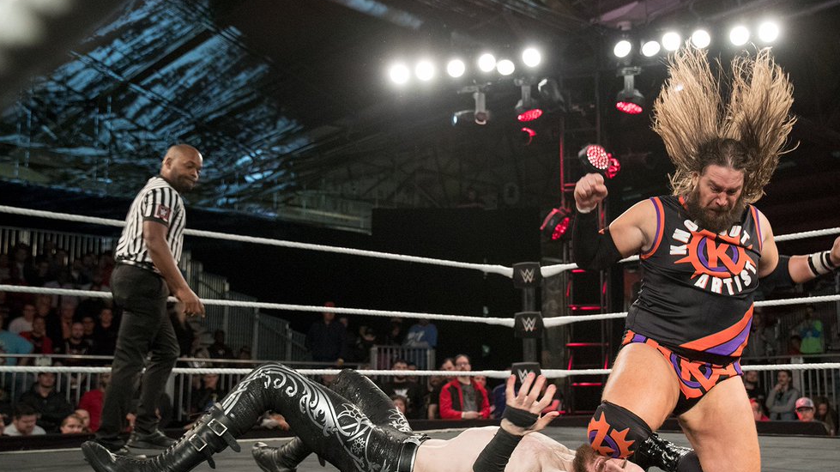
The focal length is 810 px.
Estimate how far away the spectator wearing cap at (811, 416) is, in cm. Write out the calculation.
Opposite edges: (794, 408), (833, 426)
Physical size ~ 32.7 cm
Apparent size = sqrt((833 - 794)**2 + (426 - 408)**2) = 43 px
Depth = focal length * physical size / apparent size = 810 * 32.7 / 43 = 616.0 cm
